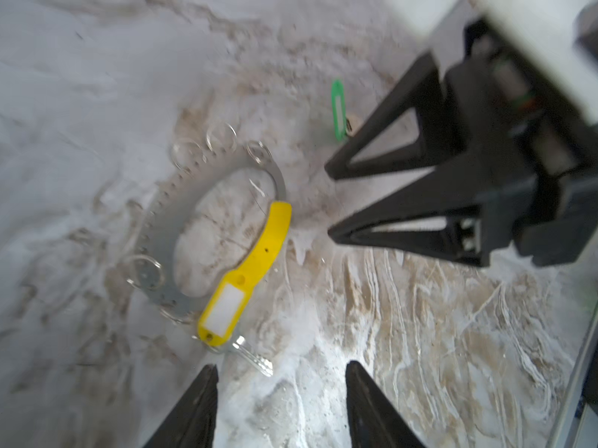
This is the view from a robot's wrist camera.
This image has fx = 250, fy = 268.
distance camera to the spot at pixel (445, 192)	10.4 cm
distance the yellow-tagged key at pixel (254, 358) to the green-tagged key at pixel (338, 108)	20.5 cm
shallower of the green-tagged key at pixel (338, 108) and the yellow-tagged key at pixel (254, 358)	The yellow-tagged key
the spot at pixel (58, 159) distance to camera	16.1 cm
the spot at pixel (116, 233) distance from viewpoint	15.8 cm
nearest pick (the spot at pixel (34, 287), the spot at pixel (408, 393))	The spot at pixel (34, 287)
distant one of the spot at pixel (113, 50), the spot at pixel (212, 309)	The spot at pixel (113, 50)
